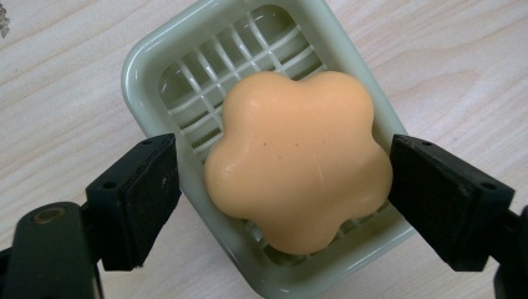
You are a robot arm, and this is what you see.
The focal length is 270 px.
**How wide should I open the fingers to get around the orange flower-shaped soap @ (298, 177) in cm? Tell me briefly.**
Something like 6 cm.

